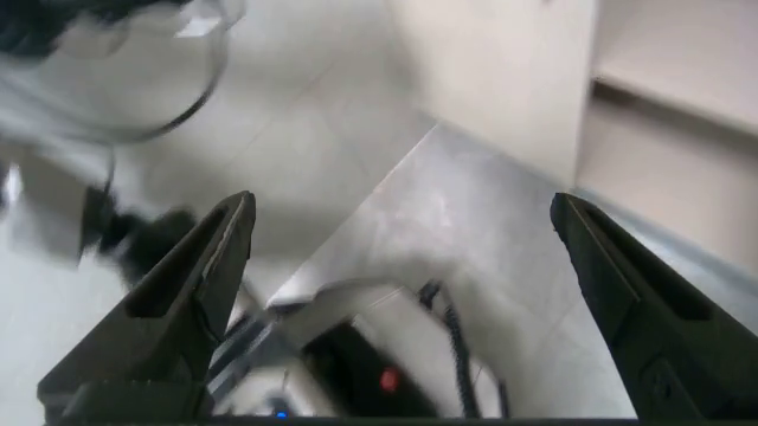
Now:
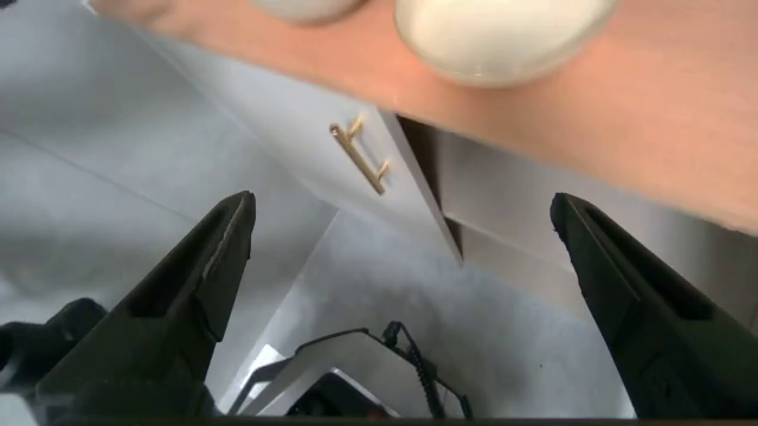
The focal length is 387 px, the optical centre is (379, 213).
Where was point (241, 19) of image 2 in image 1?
out of view
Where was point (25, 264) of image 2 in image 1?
[122, 46]
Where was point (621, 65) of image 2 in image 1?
out of view
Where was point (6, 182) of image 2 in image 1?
out of view
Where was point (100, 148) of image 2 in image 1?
out of view
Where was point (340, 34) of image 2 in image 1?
out of view
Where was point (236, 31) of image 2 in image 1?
out of view
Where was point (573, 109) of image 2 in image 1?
out of view
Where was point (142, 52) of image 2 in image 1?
out of view
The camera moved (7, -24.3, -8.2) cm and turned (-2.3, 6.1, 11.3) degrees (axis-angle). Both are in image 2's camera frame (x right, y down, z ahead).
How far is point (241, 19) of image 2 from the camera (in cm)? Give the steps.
In image 1: out of view, so can't triangulate
Depth by eye ~ 40.8 cm
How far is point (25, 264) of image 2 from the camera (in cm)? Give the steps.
In image 1: (122, 46)
Lens distortion: small
With the camera's turn undone = (122, 46) rotated by (2.3, -6.1, -11.3) degrees = (19, 76)
Shift in y = 76 - 264 = -188 px
Pixels from centre = 76 - 213 = -137 px
Depth = (focal length * move down - pixels from centre * move ahead) / shift = (387 * (-24.3) - (-137) * (-8.2)) / (-188) = (-9404.1 - 1123.4) / (-188) = -10527.5 / (-188) = 56.0 cm
